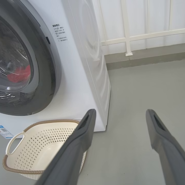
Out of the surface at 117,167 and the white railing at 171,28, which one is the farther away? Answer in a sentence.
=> Between the surface at 117,167 and the white railing at 171,28, the one lying at greater depth is the white railing at 171,28.
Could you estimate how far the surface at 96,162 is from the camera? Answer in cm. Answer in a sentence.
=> Relative to the camera, the surface at 96,162 sits at a depth of 52.3 centimeters.
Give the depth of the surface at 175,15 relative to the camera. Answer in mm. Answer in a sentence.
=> Measured from the camera, the surface at 175,15 is 949 millimeters away.
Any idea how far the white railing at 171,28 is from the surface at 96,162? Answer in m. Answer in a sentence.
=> Taking depth into account, the white railing at 171,28 and the surface at 96,162 are 1.199 meters apart.
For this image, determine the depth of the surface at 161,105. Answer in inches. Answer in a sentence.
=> Seen from the camera, the surface at 161,105 lies at a depth of 25.2 inches.
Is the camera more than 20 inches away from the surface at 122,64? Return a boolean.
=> true
